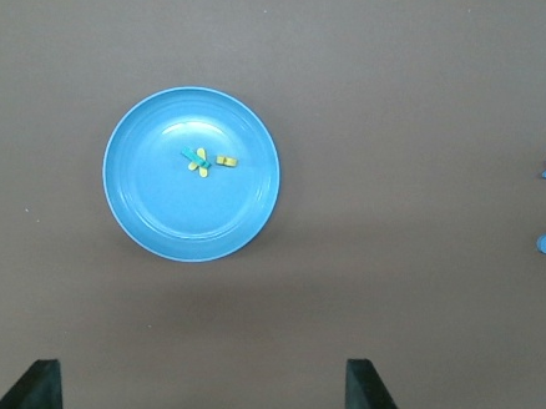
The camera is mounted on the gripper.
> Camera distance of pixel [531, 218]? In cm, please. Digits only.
60.2
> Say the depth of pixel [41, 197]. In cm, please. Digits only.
54.9
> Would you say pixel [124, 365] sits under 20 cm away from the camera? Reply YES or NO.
NO
